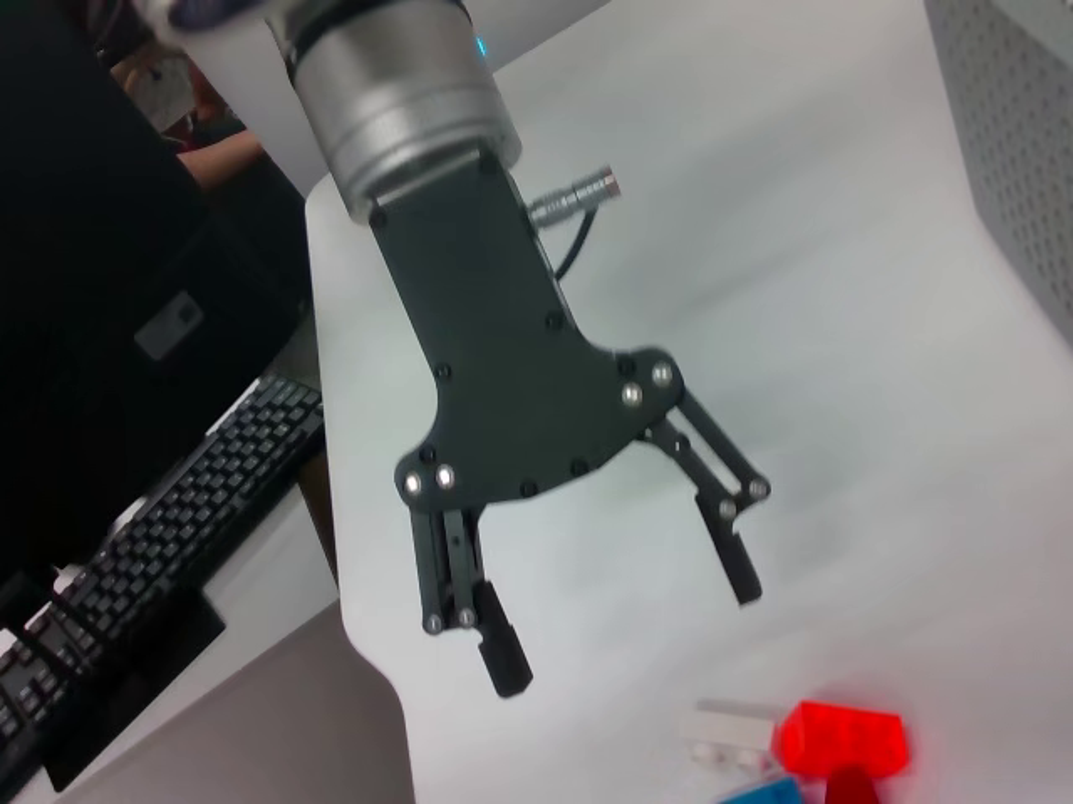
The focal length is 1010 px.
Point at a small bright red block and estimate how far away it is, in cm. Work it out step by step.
Pixel: (825, 737)
Edges: (773, 740), (906, 740)
Size in pixels = 906 − 773 = 133 px
Real size ≈ 3.9 cm
Depth = focal length × real size ÷ size in pixels = 1010 × 3.9 ÷ 133 = 29.6 cm
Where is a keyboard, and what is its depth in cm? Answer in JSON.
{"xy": [240, 473], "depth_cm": 86.7}
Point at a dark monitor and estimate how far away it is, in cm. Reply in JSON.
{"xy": [143, 310], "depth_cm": 72.5}
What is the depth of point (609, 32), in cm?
65.9
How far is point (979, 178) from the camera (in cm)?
38.2
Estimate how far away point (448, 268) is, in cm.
26.8
